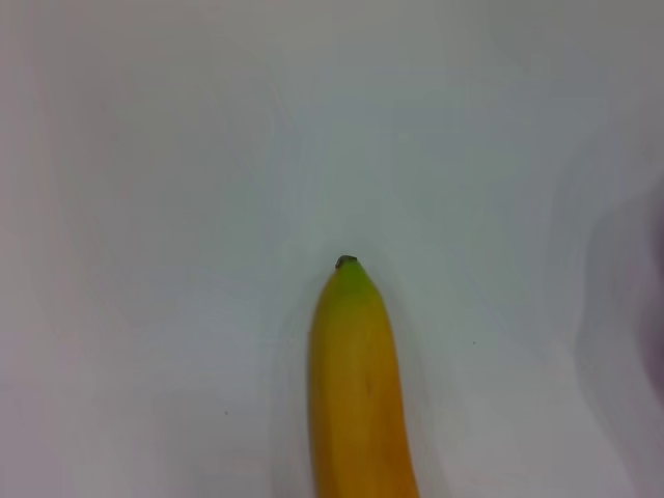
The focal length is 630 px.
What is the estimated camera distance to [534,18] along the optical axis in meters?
0.356

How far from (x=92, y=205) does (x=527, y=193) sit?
0.210 meters

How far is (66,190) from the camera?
0.980ft

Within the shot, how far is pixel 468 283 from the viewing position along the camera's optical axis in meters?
0.297

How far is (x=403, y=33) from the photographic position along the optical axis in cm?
34.5

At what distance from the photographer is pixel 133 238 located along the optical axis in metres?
0.292

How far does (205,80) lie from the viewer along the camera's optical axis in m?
0.326

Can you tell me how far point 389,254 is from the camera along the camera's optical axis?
0.980 ft

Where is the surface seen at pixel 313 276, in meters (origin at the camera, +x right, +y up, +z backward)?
(-0.005, -0.011, -0.291)

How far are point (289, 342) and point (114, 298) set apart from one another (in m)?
0.080

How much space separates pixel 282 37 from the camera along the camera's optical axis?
0.339 metres

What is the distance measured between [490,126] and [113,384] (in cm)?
22.0

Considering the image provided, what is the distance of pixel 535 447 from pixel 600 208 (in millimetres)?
123

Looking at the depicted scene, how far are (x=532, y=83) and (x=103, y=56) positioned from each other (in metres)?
0.225

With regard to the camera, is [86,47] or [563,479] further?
[86,47]

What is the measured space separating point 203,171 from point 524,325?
16.7 centimetres

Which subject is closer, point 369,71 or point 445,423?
point 445,423

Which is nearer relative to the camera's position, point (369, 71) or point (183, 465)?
point (183, 465)

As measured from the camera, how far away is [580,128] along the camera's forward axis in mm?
332

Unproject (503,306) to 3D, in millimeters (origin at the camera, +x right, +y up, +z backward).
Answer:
(83, -25, -294)

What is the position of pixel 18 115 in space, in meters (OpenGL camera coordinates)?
(-0.150, 0.066, -0.311)
